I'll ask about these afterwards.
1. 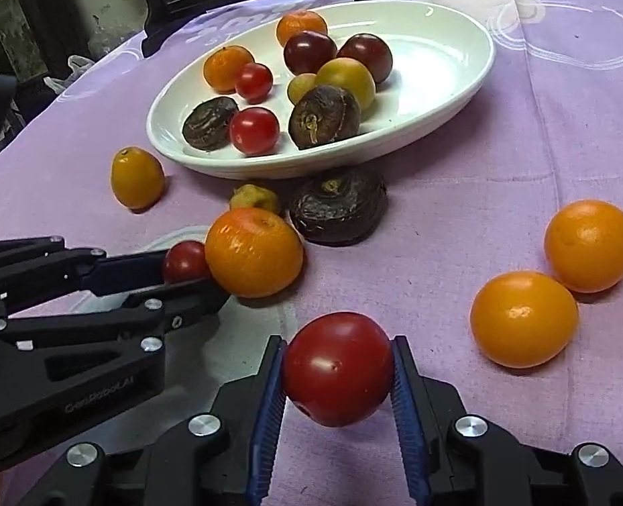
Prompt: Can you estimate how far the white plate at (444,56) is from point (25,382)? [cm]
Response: 31.8 centimeters

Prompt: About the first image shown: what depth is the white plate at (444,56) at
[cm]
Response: 27.7 centimeters

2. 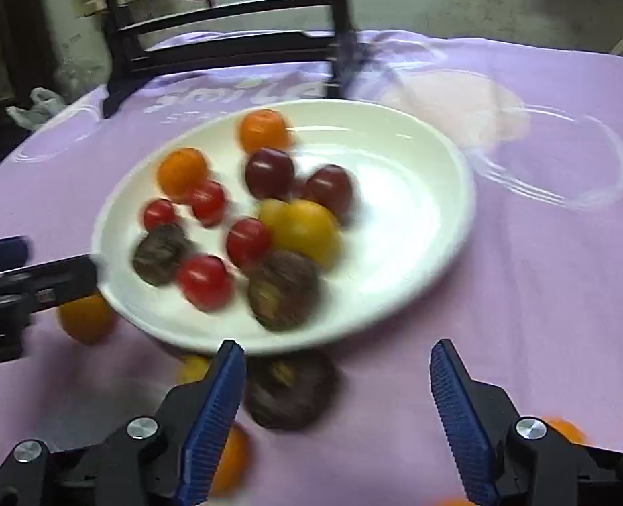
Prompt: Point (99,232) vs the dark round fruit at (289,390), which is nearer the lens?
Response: the dark round fruit at (289,390)

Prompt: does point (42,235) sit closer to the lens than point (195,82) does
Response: yes

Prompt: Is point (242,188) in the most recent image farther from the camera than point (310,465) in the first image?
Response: yes

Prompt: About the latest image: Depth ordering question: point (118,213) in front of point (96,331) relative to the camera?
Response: no

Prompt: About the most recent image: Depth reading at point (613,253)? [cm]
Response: 21.3 centimeters

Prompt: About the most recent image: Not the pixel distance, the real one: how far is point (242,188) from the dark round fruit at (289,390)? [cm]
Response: 18.6 centimeters

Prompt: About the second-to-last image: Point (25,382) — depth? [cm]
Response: 8.8 centimeters

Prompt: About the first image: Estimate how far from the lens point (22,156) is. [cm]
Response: 42.4 centimeters

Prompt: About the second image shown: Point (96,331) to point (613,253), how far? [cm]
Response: 33.1 centimeters

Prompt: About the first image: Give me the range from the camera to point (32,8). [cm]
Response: 109.8 centimeters

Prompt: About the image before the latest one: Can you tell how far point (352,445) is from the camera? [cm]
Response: 13.5 centimeters

